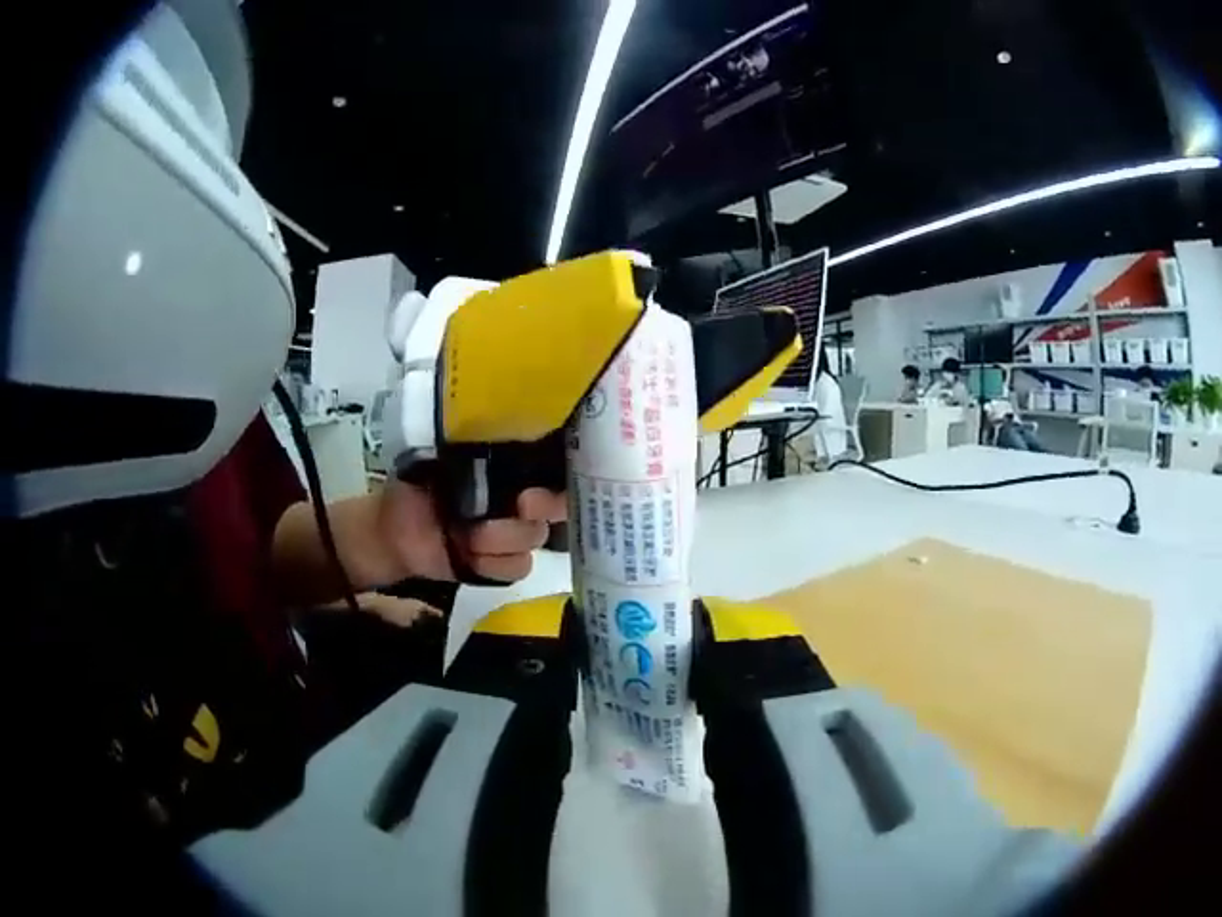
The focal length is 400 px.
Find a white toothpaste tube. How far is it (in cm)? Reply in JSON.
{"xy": [634, 428], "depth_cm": 7.9}
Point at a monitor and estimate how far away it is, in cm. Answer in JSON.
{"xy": [795, 285], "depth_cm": 60.1}
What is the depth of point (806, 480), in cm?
60.5
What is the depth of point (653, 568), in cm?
8.3
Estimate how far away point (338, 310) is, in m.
3.246
